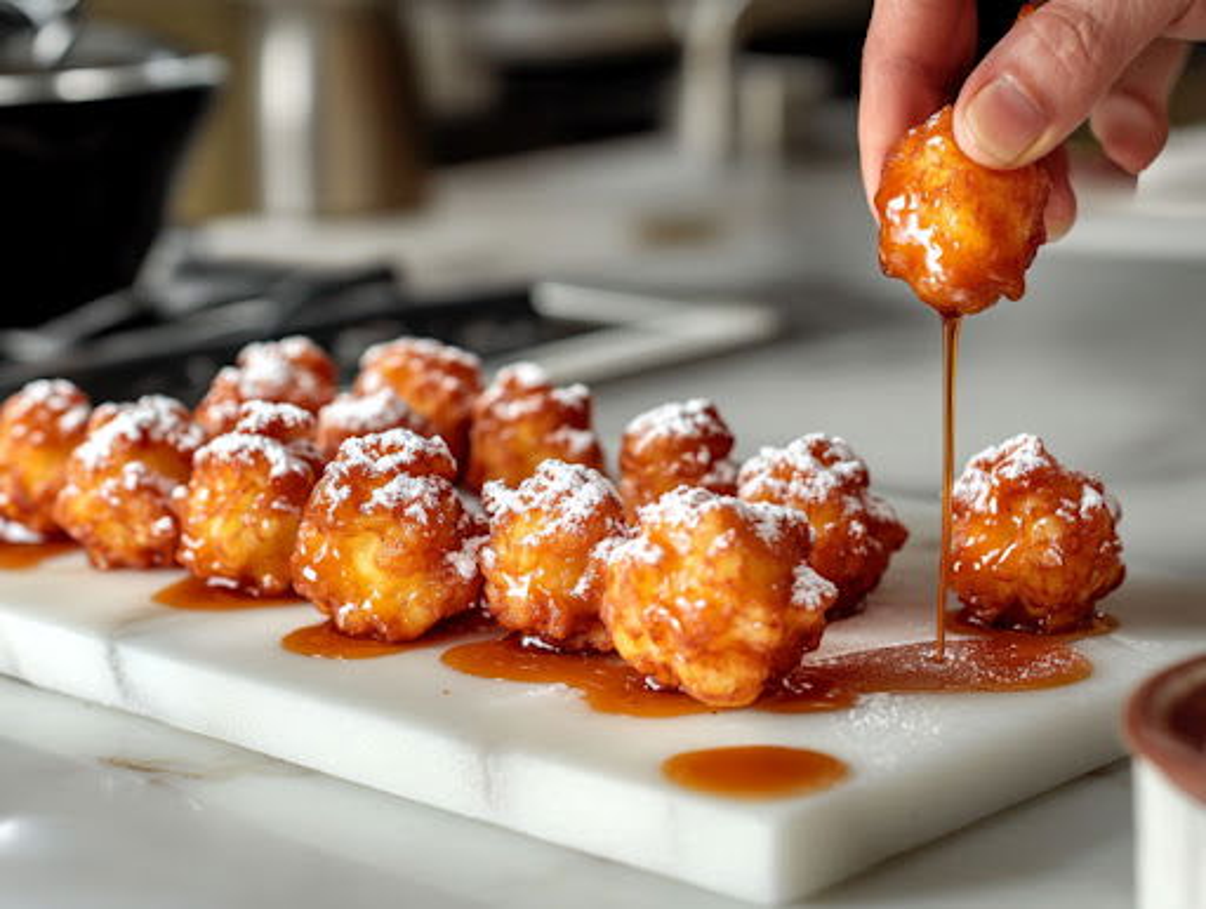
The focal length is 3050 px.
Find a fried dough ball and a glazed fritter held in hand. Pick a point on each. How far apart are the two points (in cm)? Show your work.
Fried dough ball: at (714, 594), depth ≈ 58.0 cm
Glazed fritter held in hand: at (957, 220), depth ≈ 60.2 cm
Offset across the image ≈ 8.8 cm
Depth offset = 60.2 - 58.0 = 2.2 cm
Distance = √(offset across the image² + depth offset²) = √(8.8² + 2.2²) = 9.1 cm
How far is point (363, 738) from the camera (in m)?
0.587
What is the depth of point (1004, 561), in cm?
62.7
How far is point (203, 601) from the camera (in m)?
0.663
